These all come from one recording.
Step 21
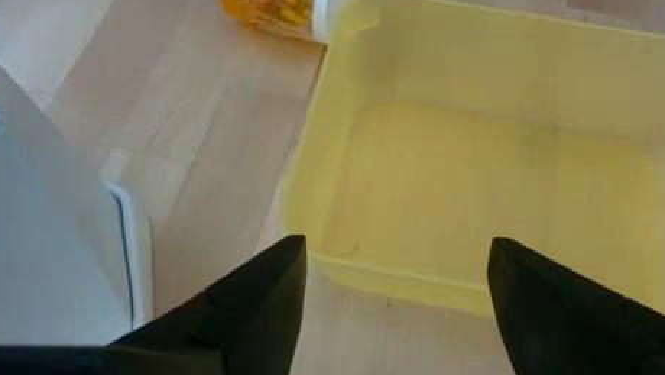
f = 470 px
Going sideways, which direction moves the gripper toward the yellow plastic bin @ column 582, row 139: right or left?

Right.

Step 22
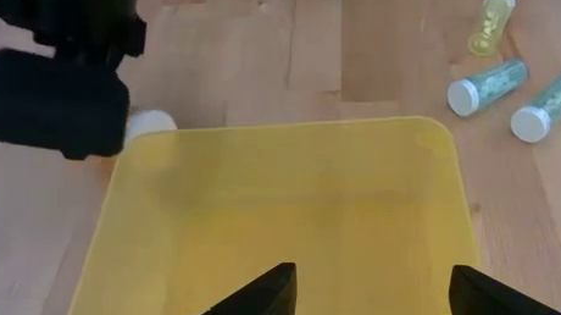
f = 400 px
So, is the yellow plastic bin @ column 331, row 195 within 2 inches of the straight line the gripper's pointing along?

Yes.

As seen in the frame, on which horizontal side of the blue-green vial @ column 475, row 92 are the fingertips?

Left.

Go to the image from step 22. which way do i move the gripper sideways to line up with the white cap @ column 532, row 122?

Right.

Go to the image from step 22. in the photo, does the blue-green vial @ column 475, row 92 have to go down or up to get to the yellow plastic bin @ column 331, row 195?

Down.

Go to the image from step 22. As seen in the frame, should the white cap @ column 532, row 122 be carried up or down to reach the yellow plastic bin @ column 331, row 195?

Down.

